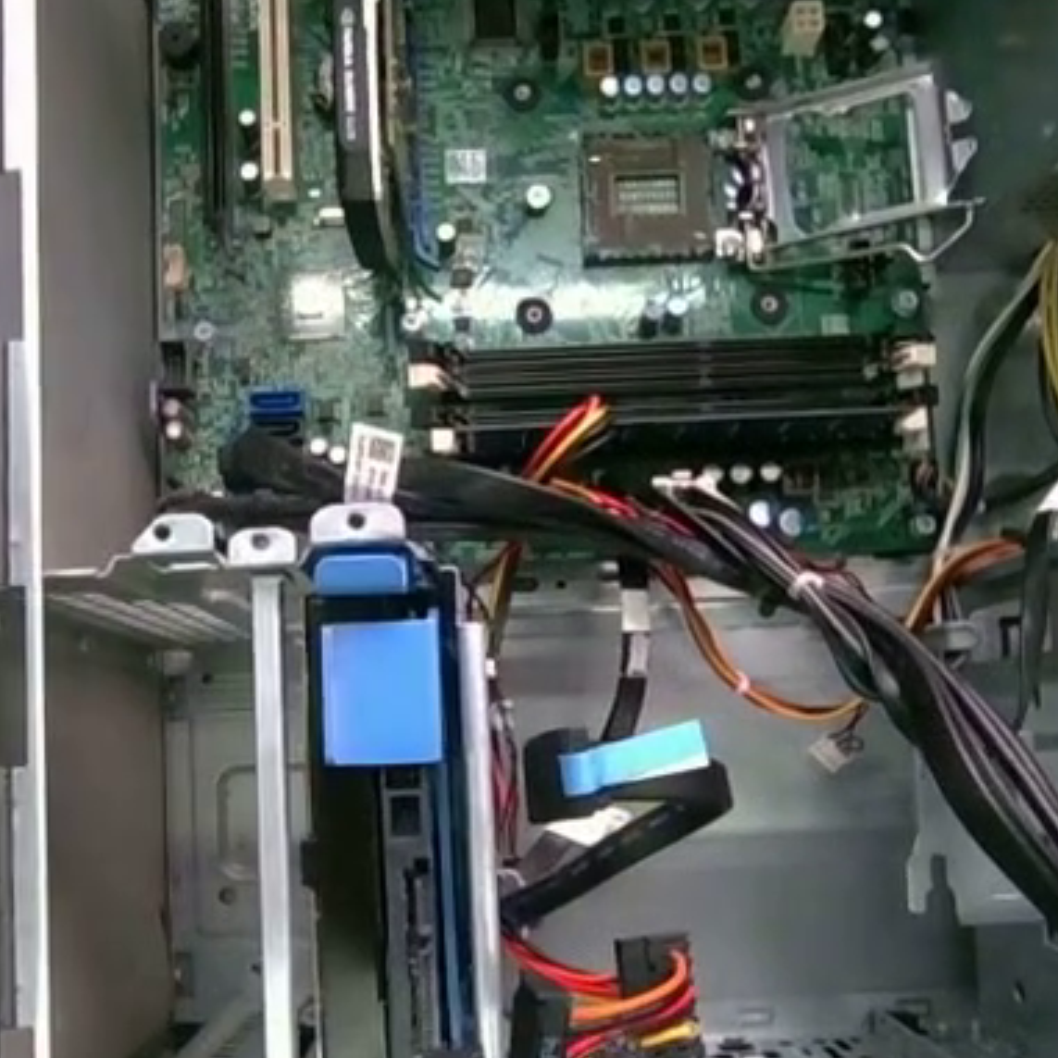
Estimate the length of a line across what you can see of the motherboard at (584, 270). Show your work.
True span ≈ 24.3 cm
Edges: (162, 270), (928, 270)
Span in the image = 928 - 162 = 766 px
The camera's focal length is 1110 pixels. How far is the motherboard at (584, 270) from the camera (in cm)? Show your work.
Distance = focal length · true span / span in the image = 1110 · 24.3 / 766 = 35.2 cm
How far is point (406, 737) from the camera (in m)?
0.20
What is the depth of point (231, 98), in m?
0.35
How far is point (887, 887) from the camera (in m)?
0.35
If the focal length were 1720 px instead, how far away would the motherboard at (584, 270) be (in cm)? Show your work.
Distance = focal length · true span / span in the image = 1720 · 24.3 / 766 = 54.6 cm
